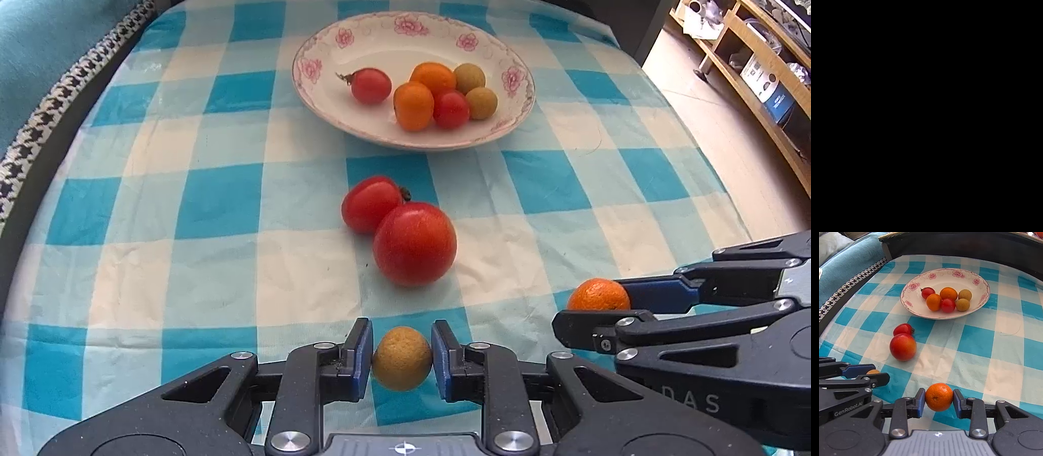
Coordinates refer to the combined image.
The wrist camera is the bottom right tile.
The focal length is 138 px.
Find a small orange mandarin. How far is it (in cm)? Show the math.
Pixel: (939, 396)
Edge pixels: (939, 382), (939, 411)
Size in the image = 411 - 382 = 29 px
Actual size ≈ 2.9 cm
Distance = focal length · actual size / size in the image = 138 · 2.9 / 29 = 13.8 cm
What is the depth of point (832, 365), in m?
0.140
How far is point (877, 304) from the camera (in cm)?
29.9
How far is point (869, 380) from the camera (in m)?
0.135
